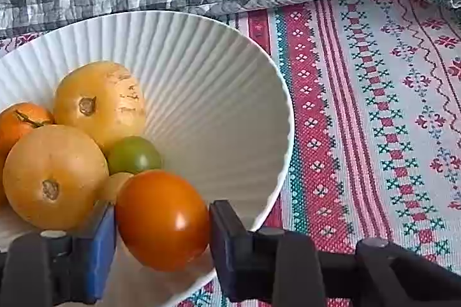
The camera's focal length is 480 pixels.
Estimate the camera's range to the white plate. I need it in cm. 24.0 cm
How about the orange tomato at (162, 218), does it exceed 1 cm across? yes
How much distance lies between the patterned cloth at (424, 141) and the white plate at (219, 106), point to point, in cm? 11.1 cm
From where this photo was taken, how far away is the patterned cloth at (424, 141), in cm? 22.0 cm
